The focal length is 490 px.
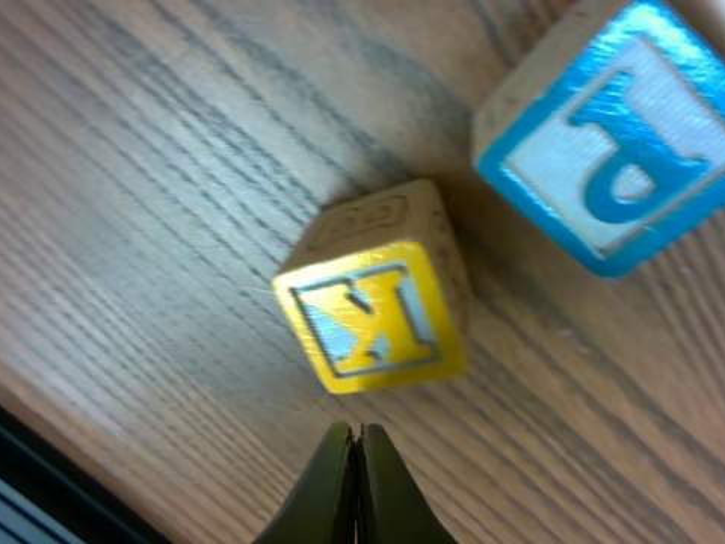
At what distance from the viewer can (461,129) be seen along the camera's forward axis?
0.099 m

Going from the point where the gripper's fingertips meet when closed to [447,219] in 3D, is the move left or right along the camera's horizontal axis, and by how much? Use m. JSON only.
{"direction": "right", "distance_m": 0.020}

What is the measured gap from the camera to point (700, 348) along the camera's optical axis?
11.3 centimetres

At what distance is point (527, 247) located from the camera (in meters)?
0.109

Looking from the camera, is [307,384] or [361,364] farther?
[307,384]

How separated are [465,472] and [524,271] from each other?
7.2 centimetres

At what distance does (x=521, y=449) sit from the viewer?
0.141m

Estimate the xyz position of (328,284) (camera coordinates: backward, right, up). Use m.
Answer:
(-0.087, -0.006, -0.002)

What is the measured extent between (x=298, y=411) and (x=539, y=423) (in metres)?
0.070

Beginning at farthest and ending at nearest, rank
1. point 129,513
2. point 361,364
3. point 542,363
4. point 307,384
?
point 129,513, point 307,384, point 542,363, point 361,364

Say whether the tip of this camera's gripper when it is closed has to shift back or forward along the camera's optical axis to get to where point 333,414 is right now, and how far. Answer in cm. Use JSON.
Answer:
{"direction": "forward", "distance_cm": 5.4}

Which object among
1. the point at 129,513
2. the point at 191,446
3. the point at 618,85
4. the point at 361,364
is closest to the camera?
the point at 618,85

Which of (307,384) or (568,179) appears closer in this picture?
(568,179)

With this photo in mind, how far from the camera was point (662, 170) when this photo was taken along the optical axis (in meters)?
0.067

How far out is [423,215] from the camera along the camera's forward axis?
0.089 meters

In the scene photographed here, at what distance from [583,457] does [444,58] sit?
0.368 feet

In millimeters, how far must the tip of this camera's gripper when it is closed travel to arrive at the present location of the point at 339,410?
53

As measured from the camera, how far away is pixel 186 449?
17.3cm

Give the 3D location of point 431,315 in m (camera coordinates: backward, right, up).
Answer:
(-0.086, 0.012, -0.008)

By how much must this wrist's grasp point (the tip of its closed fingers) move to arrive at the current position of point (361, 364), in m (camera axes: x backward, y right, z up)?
(0.000, 0.002, 0.016)

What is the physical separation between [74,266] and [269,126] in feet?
0.253

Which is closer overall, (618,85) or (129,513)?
(618,85)

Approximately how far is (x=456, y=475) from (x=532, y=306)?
0.066m

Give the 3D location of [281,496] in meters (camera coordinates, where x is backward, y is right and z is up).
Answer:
(-0.175, -0.029, -0.081)

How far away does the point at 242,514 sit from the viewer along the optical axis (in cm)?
18.7

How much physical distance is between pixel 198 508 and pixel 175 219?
127 mm

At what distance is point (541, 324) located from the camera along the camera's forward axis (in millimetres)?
118
